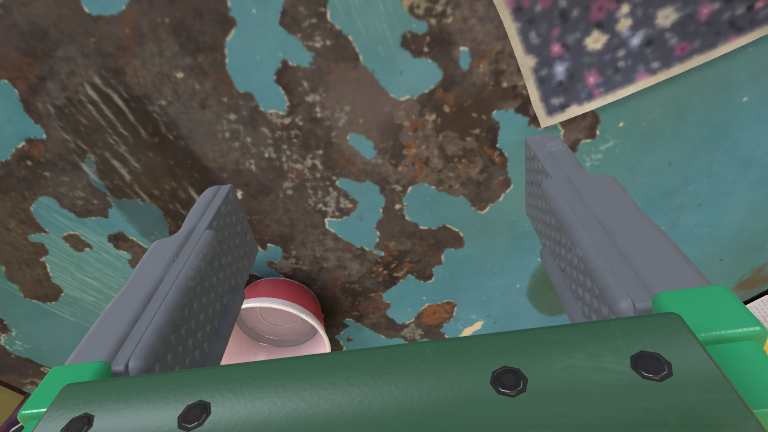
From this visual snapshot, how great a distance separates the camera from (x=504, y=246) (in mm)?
386

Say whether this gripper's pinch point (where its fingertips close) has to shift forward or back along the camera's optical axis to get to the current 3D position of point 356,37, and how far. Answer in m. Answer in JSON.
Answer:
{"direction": "forward", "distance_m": 0.142}

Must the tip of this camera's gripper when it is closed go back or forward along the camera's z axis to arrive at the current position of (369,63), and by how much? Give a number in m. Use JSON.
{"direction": "forward", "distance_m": 0.151}

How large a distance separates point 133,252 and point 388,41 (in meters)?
0.28

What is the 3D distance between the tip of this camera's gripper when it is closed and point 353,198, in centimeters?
21.0

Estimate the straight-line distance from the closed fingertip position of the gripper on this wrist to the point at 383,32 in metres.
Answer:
0.18

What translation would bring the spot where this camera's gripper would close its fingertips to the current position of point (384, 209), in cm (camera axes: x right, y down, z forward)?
(0.1, 0.1, 21.4)

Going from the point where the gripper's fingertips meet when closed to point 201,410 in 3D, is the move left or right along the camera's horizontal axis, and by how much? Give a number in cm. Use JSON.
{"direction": "left", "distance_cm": 2.5}

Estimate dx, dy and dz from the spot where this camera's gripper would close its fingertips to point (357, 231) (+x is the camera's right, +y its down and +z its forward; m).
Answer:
(-0.021, 0.019, 0.226)

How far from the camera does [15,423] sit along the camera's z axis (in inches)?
28.66

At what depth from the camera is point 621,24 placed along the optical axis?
28.9 cm

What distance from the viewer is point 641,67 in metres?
0.30

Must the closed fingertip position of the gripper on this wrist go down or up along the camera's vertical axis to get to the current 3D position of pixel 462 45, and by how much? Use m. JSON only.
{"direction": "up", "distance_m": 0.106}

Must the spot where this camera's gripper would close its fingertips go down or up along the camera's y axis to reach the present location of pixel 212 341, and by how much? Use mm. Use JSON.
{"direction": "down", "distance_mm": 40}

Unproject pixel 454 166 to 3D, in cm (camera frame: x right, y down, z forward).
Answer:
(5.4, -3.8, 34.6)

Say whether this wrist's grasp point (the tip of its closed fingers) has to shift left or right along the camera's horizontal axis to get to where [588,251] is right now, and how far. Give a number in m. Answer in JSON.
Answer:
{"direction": "right", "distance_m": 0.043}

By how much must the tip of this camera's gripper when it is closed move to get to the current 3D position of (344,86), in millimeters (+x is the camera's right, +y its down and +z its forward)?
(-27, -83, 160)

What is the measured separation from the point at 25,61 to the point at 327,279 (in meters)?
0.27

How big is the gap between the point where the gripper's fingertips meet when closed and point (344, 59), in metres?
0.18

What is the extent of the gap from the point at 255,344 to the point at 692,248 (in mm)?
398
